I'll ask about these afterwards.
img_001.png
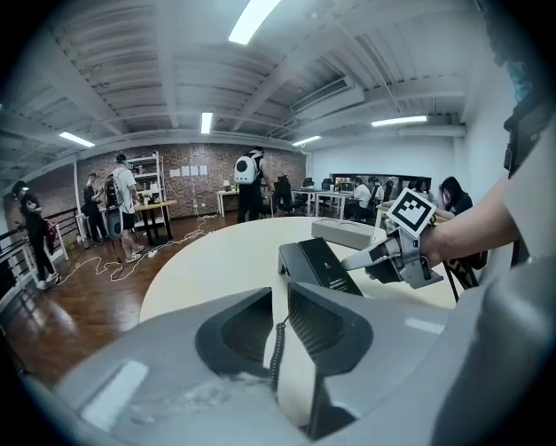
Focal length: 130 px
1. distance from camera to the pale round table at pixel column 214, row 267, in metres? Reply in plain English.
About 0.37 m.
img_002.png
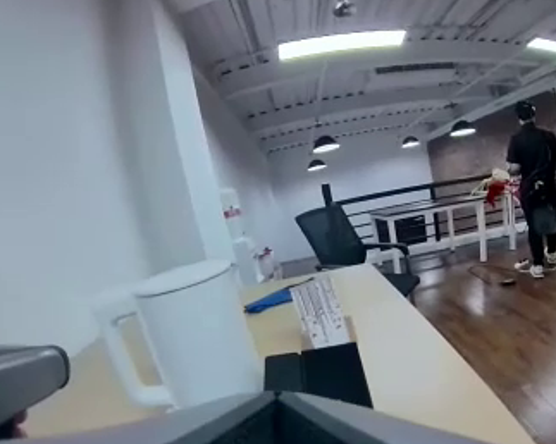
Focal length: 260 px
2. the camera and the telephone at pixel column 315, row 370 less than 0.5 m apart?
yep
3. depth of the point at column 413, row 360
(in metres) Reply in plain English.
Maybe 0.35 m.
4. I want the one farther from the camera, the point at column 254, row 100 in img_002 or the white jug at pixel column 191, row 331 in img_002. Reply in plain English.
Farther: the point at column 254, row 100 in img_002
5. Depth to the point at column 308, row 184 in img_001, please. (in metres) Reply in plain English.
The point at column 308, row 184 in img_001 sits about 4.72 m away.
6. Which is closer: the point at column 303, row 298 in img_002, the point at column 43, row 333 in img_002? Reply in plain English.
The nearer one is the point at column 303, row 298 in img_002.
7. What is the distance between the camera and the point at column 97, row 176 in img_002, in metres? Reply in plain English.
About 0.98 m from the camera.
